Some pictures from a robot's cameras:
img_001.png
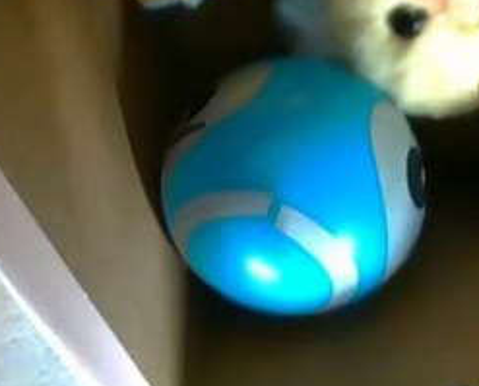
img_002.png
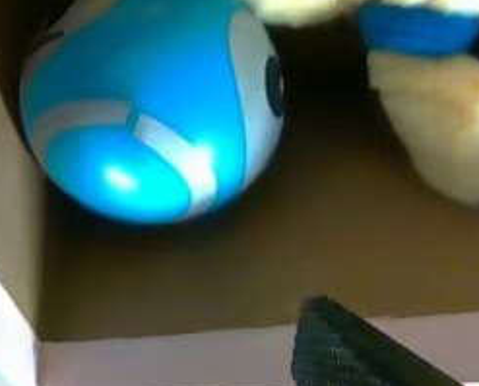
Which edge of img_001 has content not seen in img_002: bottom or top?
top
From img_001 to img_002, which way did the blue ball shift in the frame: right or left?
left
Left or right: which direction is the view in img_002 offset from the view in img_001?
right
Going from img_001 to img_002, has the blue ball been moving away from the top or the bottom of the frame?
the bottom
